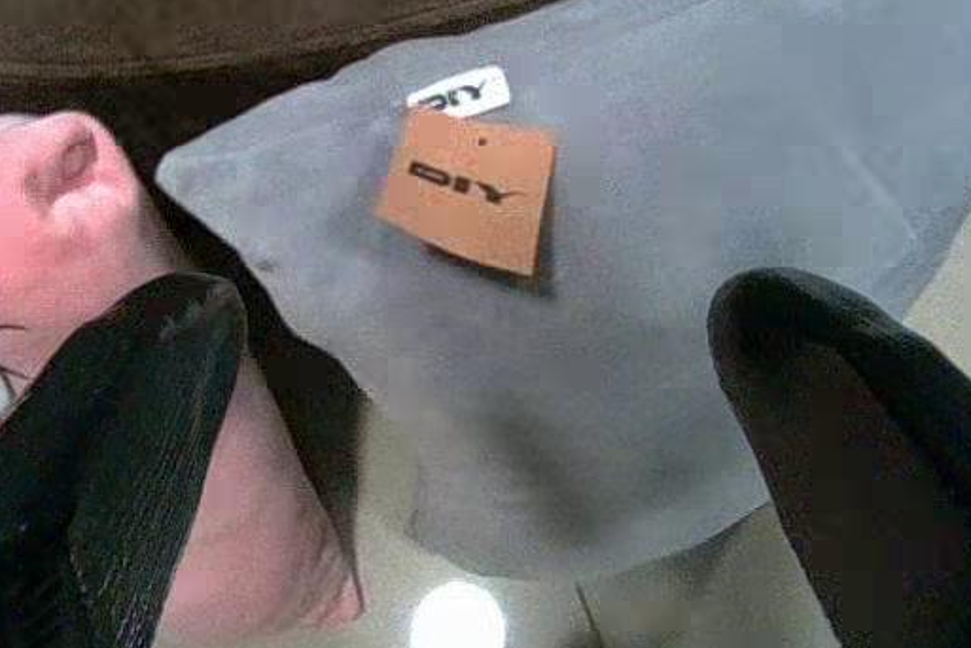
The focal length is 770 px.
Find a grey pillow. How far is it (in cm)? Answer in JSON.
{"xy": [794, 93], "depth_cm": 22.0}
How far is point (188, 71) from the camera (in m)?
0.29
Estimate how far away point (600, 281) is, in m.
0.23
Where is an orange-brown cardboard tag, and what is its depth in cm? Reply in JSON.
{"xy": [466, 188], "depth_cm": 21.0}
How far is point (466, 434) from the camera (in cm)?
26.8
